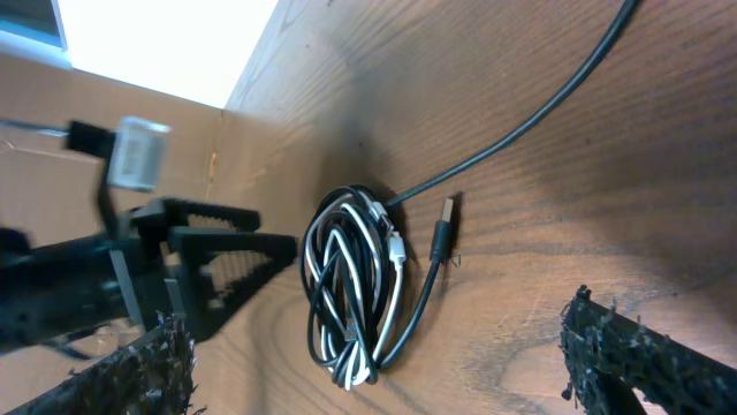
- How far does the hand need to go straight ahead to be even with the small plug @ (441, 236)? In millimeters, please. A rough figure will do. Reply in plain English.
- 102 mm ahead.
- If the gripper were to line up with the small plug @ (441, 236), would it shift left or right? Reply in plain English.
- right
